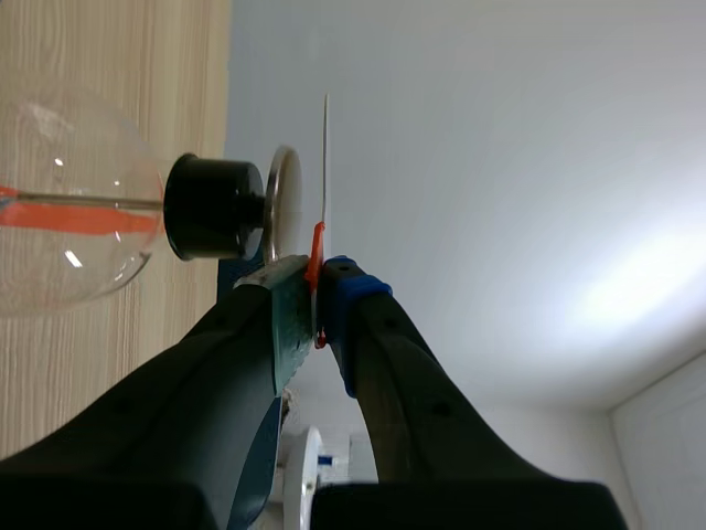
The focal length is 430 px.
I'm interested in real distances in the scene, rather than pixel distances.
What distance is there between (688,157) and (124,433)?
53.85 inches

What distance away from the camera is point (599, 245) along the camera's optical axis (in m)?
1.375

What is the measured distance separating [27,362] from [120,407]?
0.755ft

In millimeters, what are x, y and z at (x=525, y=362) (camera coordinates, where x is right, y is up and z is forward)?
(858, -518, 2223)

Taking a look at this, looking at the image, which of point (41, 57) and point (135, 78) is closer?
point (41, 57)

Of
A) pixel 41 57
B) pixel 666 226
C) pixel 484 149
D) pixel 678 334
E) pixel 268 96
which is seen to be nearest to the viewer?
pixel 41 57

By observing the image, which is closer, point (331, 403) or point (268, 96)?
point (268, 96)

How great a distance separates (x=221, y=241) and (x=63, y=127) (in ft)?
0.600

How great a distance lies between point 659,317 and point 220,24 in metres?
1.923

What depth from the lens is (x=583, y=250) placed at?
1402mm

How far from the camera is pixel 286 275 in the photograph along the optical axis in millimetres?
112

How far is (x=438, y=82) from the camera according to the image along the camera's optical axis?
0.943 metres

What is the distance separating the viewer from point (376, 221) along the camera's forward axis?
1.333m

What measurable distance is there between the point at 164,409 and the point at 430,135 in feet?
3.519

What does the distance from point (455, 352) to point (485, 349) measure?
0.151 metres

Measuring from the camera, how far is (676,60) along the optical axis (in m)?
0.877

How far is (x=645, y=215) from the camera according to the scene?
1.254 m

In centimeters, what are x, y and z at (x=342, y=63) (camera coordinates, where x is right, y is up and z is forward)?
(-3.6, 42.3, 91.3)

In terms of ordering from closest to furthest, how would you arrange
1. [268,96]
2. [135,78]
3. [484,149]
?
[135,78] → [268,96] → [484,149]

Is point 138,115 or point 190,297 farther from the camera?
point 190,297

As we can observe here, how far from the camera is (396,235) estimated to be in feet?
4.539

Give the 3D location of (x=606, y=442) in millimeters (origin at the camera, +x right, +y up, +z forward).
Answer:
(1499, -1092, 2592)

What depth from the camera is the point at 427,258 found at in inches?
58.05
